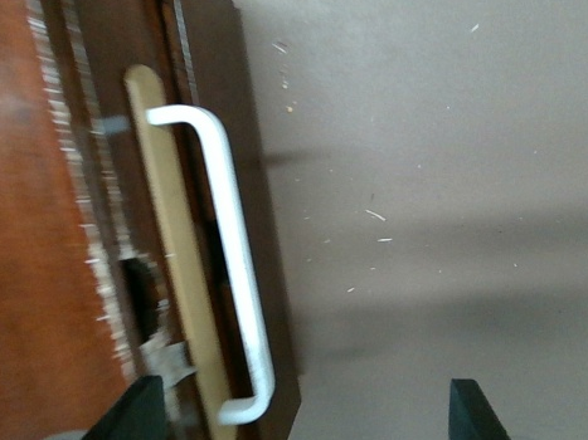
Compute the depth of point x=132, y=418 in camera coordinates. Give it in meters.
Looks like 0.133 meters.
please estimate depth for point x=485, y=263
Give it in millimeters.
About 370 millimeters.
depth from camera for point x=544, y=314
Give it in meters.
The depth is 0.368 meters.
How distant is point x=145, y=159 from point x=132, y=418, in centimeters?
They're about 11.7 centimeters apart.
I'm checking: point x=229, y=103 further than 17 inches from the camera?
No.
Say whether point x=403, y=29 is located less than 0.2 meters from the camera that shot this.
No.
